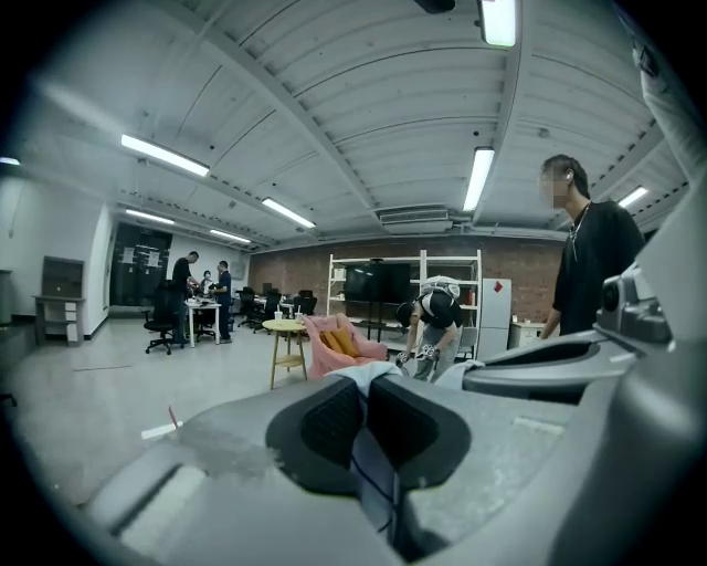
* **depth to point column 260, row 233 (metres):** 4.405
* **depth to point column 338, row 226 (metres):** 3.854
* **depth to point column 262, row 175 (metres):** 2.027
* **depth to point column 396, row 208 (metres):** 2.812
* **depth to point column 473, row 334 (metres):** 1.895
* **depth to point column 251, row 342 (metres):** 2.824
